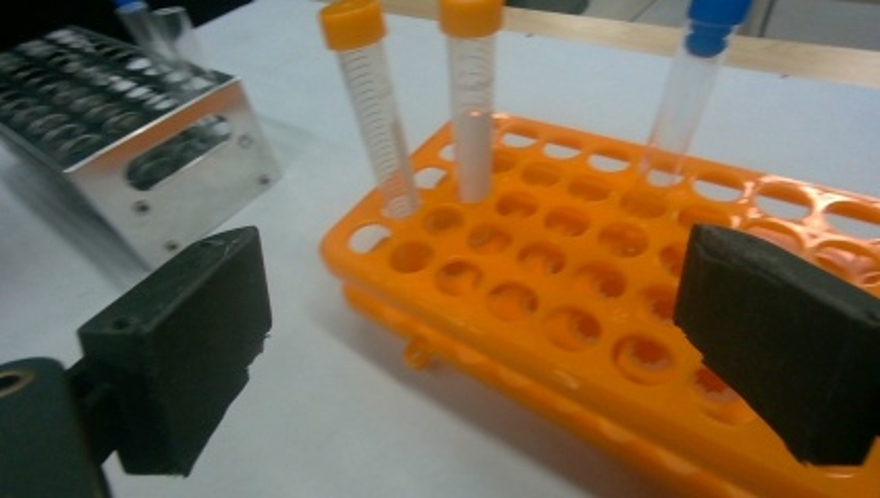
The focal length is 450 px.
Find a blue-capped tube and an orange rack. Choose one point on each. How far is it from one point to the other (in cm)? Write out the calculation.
Blue-capped tube: pixel (698, 84), depth ≈ 14.5 cm
Orange rack: pixel (521, 283), depth ≈ 16.1 cm
Offset in the image plane ≈ 8.5 cm
Depth offset = 16.1 - 14.5 = 1.6 cm
Straight-line distance = sqrt(offset in the image plane^2 + depth offset^2) = sqrt(8.5^2 + 1.6^2) = 8.6 cm
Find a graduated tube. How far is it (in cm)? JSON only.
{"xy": [353, 23], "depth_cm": 14.2}
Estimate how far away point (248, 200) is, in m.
0.30
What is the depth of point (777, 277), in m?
0.07
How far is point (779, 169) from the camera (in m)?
0.25
